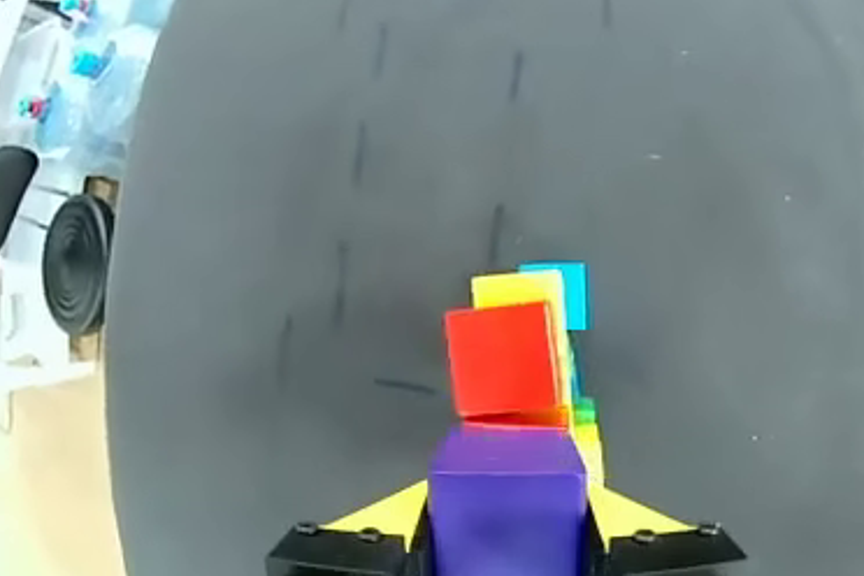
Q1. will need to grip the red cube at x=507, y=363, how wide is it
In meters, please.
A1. Something like 0.030 meters.

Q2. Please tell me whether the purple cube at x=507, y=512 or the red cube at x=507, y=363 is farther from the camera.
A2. Probably the red cube.

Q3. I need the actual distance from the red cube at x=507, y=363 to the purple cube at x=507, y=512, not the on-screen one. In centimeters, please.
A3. Straight line: 4.9 centimeters.

